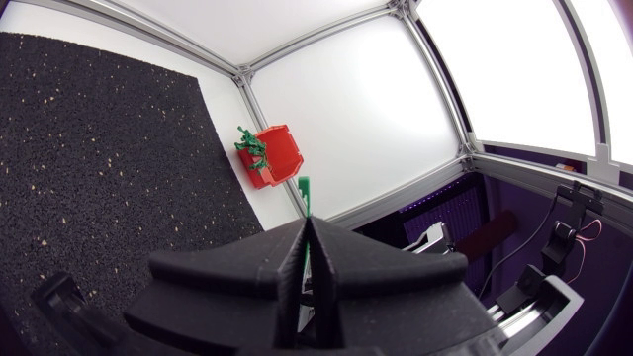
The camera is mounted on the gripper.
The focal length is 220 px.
[INFO] the spot at pixel (321, 130) depth (from camera) (m): 0.871
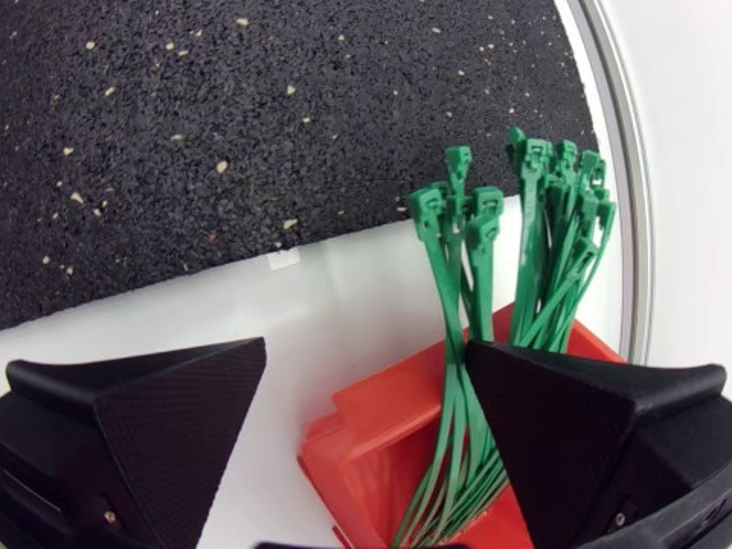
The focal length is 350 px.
[INFO] the spot at pixel (125, 304) depth (from camera) (m): 0.124
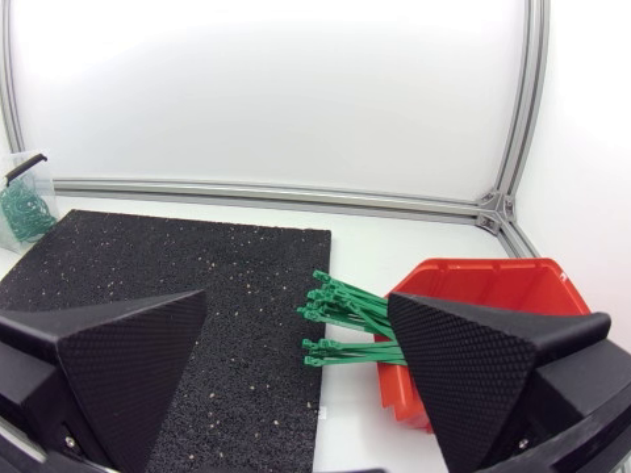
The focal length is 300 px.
[INFO] the spot at pixel (297, 384) depth (from camera) (m): 0.287
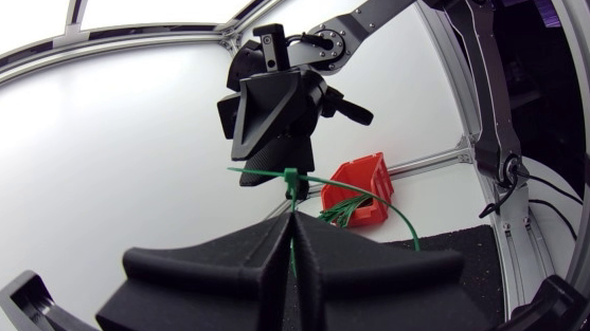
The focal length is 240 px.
[INFO] the spot at pixel (103, 268) depth (from camera) (m): 0.412
